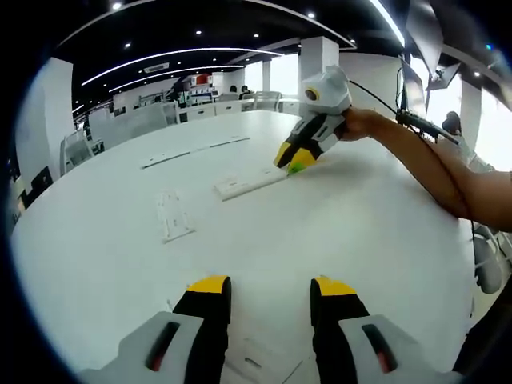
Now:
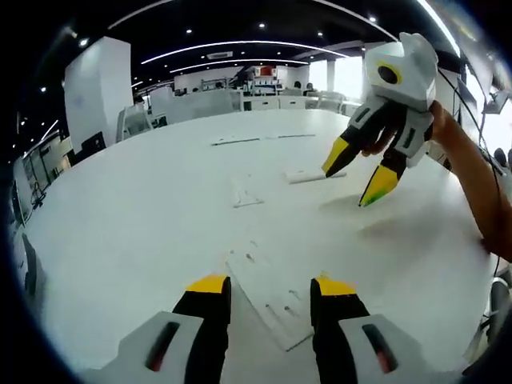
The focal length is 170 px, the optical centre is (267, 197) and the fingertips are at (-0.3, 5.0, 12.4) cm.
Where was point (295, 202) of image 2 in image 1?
[231, 221]
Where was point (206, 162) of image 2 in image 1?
[137, 189]
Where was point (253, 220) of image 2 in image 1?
[185, 254]
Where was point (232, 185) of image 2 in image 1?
[158, 210]
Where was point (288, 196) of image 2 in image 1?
[222, 215]
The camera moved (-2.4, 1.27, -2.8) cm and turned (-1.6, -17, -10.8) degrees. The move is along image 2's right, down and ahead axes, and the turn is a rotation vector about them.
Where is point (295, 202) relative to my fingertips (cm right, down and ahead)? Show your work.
Match in image 1: (231, 221)
Lens distortion: small
Without the rotation = (231, 221) rotated by (1.6, 17, 10.8) degrees = (278, 213)
Parallax in x = 278 − 295 = -17 px
Pixels from centre = 278 − 267 = 11 px
Depth = (focal length × move right − pixels from centre × move ahead) / parallax = (170 × (-2.4) − 11 × (-2.8)) / (-17) = (-408 − (-30.8)) / (-17) = -377.2 / (-17) = 22.2 cm
Right of the camera ≈ 3.7 cm
Down from the camera ≈ 0.5 cm
Offset = (right, down, depth) − fingertips = (3.7, 0.5, 22.2) − (-0.3, 5.0, 12.4) = (4.0, -4.5, 9.8) cm
Is that point where the fingertips would close? no
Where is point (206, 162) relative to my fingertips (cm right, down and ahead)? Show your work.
Match in image 1: (137, 189)
Lens distortion: too large to triangulate
Estimated depth ≈ 31.4 cm
Right of the camera ≈ -12.0 cm
Down from the camera ≈ -6.9 cm
Offset = (right, down, depth) − fingertips = (-12.0, -6.9, 31.4) − (-0.3, 5.0, 12.4) = (-11.7, -11.9, 19.0) cm
Is that point where the fingertips would close? no
